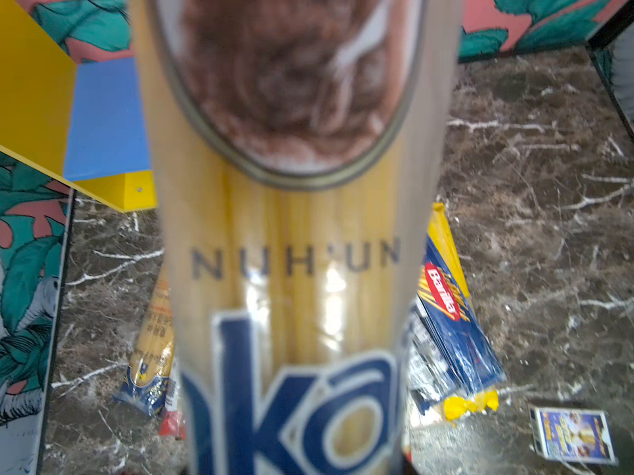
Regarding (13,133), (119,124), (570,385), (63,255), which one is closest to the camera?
(13,133)

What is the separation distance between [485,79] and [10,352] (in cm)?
102.3

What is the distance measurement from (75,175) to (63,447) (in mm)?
409

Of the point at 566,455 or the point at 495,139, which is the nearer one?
the point at 566,455

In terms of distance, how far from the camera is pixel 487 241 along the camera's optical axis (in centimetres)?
50.3

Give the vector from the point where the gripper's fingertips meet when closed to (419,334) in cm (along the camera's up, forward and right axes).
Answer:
(-8.1, 29.8, 15.1)

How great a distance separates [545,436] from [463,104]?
55.1 centimetres

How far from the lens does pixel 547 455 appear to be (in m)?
0.41

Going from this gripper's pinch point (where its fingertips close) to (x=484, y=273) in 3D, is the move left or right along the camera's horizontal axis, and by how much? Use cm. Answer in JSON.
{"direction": "right", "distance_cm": 29.6}

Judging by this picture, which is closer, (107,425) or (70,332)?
(107,425)

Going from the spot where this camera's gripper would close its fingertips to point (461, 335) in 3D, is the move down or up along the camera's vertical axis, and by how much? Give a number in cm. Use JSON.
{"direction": "down", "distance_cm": 8.2}

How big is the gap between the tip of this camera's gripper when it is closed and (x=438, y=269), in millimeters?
378

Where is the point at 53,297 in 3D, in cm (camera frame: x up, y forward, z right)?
(-11.3, 49.9, -53.1)

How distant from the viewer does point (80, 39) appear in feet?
1.44

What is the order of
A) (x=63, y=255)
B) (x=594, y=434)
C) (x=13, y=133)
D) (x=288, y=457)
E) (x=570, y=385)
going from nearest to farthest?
(x=288, y=457) < (x=13, y=133) < (x=594, y=434) < (x=570, y=385) < (x=63, y=255)

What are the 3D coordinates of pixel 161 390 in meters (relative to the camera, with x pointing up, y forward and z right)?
(-0.222, 0.402, -0.242)

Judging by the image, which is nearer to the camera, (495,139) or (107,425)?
(107,425)

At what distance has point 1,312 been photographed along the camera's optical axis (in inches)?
16.02

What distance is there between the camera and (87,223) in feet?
1.64

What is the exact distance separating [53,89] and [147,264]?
0.29 meters

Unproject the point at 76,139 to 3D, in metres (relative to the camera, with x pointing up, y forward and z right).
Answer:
(0.142, 0.381, -0.373)

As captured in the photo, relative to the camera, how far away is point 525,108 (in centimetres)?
57.2

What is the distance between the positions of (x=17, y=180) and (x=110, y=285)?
0.25 metres

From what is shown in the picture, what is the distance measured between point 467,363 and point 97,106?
0.67 metres

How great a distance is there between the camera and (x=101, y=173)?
0.38 m

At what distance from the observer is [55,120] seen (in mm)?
364

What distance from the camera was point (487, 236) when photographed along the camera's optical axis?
0.51 metres
